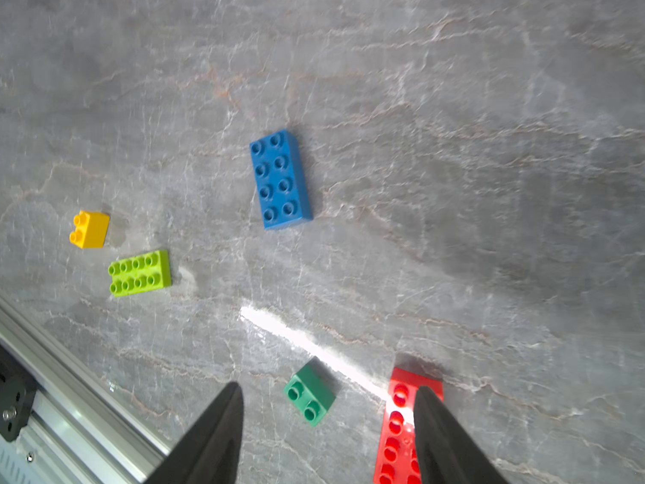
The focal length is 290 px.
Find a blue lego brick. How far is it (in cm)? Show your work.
Pixel: (273, 152)
Edge pixels: (270, 135), (288, 225)
Size in the image = √((288 − 270)² + (225 − 135)²) = 92 px
Real size ≈ 6.3 cm
Distance from the camera = focal length × real size / size in the image = 290 × 6.3 / 92 = 19.9 cm
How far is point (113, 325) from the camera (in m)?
0.29
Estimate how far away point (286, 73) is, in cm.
23.2
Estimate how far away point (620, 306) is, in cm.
15.7
